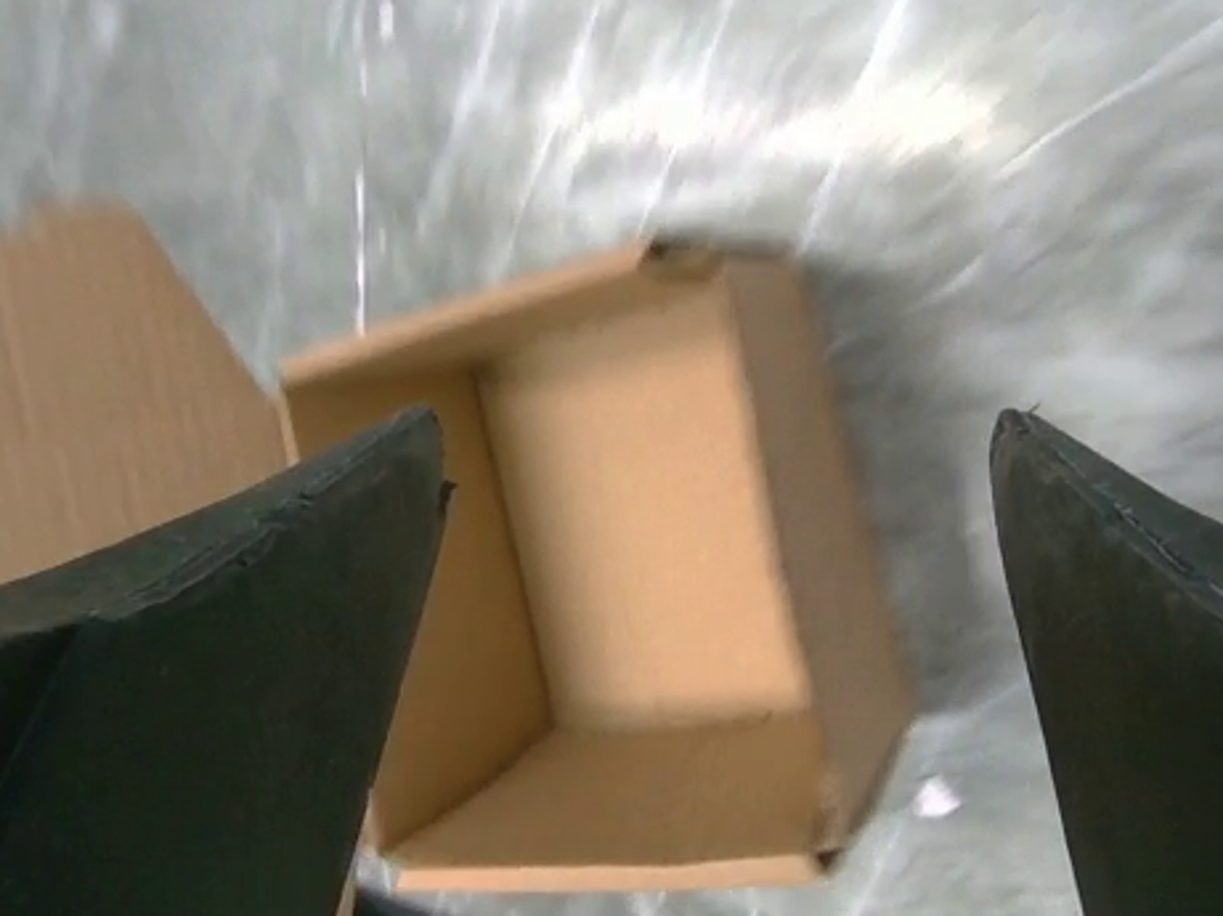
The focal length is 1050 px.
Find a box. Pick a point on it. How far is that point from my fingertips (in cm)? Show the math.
Where the fingertips would meet: pixel (714, 437), depth ≈ 14.9 cm
Box: pixel (659, 696), depth ≈ 26.2 cm
Forward = object depth - fingertip depth = 26.2 - 14.9 = 11.3 cm
Right of the fingertips ≈ -1.8 cm
Down from the fingertips ≈ 7.9 cm
Straight-line distance = sqrt(forward^2 + right^2 + down^2) = sqrt(11.3^2 + (-1.8)^2 + 7.9^2) = 13.9 cm
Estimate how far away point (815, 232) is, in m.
0.24
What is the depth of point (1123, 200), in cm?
21.1
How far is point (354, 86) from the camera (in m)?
0.29
